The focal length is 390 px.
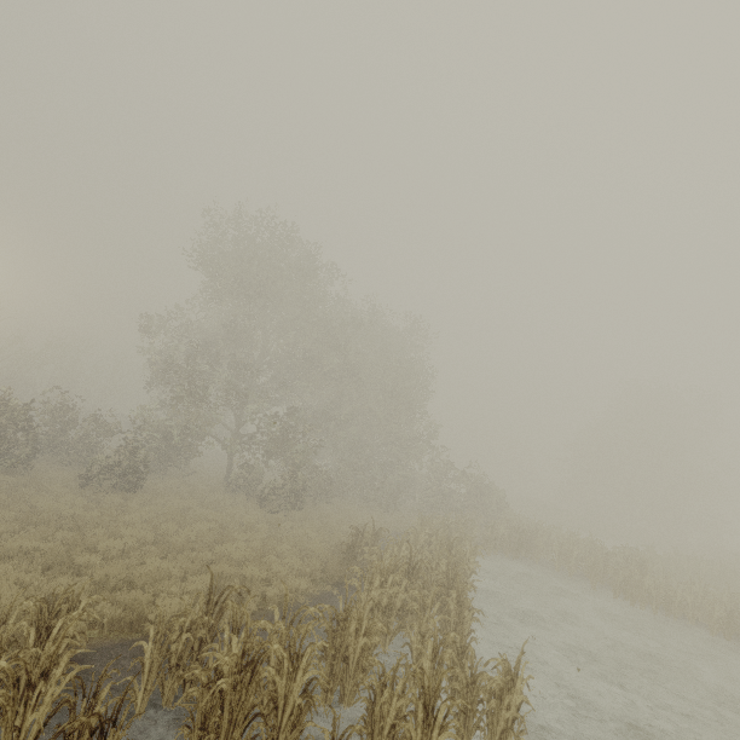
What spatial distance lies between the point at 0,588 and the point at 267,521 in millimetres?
10630

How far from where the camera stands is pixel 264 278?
75.5 feet

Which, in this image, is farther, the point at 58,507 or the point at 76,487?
the point at 76,487

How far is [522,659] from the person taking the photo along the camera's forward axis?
984 cm

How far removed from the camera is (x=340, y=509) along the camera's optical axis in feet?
73.0

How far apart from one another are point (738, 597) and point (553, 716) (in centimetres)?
1407

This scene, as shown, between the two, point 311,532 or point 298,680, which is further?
point 311,532

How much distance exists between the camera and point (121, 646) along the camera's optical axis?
710cm

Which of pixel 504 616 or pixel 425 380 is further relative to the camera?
pixel 425 380

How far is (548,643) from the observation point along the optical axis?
11.1m

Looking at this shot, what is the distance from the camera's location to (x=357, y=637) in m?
6.84

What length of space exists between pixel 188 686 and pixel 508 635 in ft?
29.2

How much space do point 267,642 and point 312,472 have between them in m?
19.3

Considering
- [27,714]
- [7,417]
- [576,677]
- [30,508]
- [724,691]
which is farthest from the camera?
[7,417]

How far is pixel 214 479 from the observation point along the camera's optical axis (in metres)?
24.6

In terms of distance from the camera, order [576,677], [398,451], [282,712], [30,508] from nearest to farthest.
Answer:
1. [282,712]
2. [576,677]
3. [30,508]
4. [398,451]

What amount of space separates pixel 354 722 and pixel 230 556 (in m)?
6.96

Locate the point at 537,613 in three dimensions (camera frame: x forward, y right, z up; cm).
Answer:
(1342, 581, -846)

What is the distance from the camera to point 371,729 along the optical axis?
5.57 meters

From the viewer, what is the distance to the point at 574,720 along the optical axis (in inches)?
305

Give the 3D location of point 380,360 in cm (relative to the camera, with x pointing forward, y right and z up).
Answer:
(2780, 73, 64)
